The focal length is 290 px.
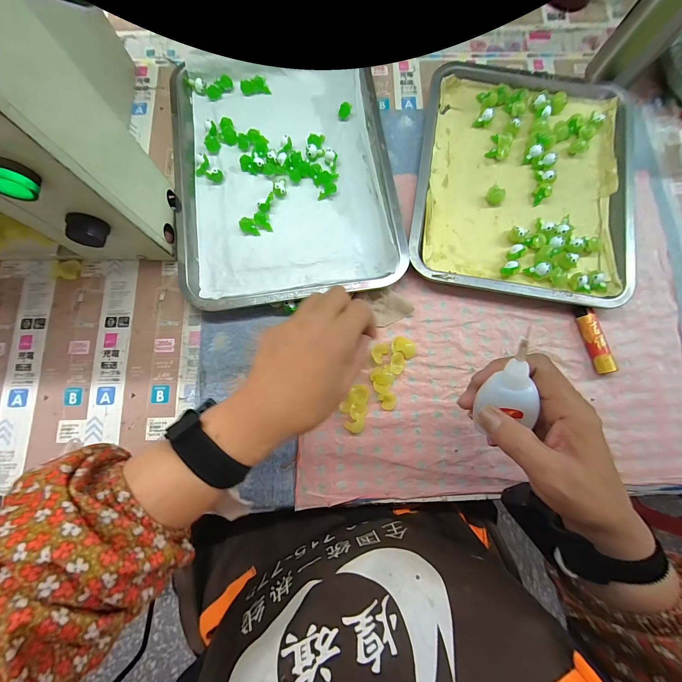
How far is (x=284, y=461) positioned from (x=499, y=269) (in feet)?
1.098

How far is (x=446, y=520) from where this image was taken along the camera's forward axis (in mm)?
340

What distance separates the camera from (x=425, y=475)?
31.9 cm

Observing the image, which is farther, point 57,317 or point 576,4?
point 576,4

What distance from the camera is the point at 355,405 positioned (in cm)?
32.1

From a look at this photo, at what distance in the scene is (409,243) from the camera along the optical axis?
1.115 feet

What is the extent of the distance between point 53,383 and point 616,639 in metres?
0.575

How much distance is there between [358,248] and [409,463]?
255 mm

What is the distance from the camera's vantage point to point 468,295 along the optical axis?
0.353m

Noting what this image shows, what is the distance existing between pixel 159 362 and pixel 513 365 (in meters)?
0.353

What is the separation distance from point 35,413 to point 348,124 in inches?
20.28

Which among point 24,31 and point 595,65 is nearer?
point 24,31

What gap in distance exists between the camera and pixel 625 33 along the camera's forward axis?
0.358m

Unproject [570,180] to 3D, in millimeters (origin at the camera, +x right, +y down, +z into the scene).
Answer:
(297, -208, 375)

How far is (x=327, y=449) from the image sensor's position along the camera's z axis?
318mm

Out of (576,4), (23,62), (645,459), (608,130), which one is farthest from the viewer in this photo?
(576,4)

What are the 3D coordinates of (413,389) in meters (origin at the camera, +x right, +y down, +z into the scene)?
(0.084, 0.056, 0.331)

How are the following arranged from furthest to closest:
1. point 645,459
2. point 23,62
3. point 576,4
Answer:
point 576,4 > point 645,459 > point 23,62

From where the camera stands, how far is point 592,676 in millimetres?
158

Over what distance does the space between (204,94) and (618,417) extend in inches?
25.91

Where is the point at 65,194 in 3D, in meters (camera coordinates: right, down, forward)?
(-0.245, -0.131, 0.258)

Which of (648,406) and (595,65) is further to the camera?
(595,65)

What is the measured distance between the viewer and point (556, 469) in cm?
19.6
